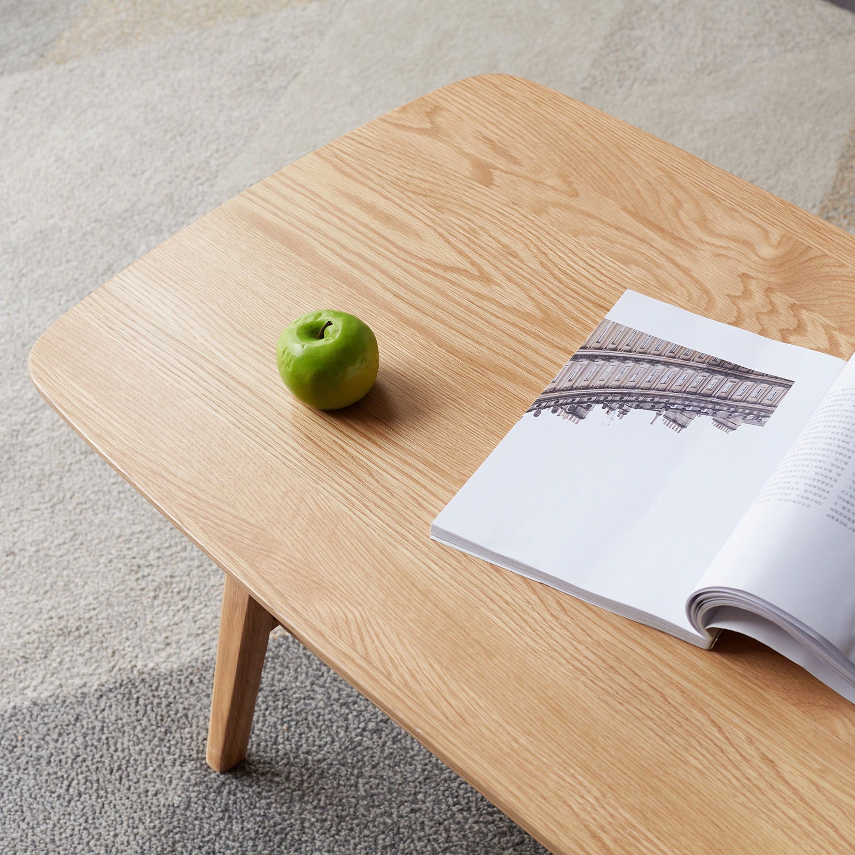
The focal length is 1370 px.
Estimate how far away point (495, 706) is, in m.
0.873
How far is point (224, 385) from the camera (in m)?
1.042
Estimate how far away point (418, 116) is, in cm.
126.0
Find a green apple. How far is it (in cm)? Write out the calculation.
Location: (327, 359)
Opposite edges: (277, 344), (376, 373)
Apparent span = √((376 - 277)² + (373 - 344)²) = 103 px
Actual span ≈ 7.5 cm
Depth = focal length × actual span / apparent span = 1370 × 7.5 / 103 = 99.8 cm
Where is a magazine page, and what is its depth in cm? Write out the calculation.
Location: (639, 459)
Opposite edges: (503, 565), (793, 346)
Apparent span = √((793 - 503)² + (565 - 346)²) = 363 px
Actual span ≈ 26.2 cm
Depth = focal length × actual span / apparent span = 1370 × 26.2 / 363 = 98.9 cm
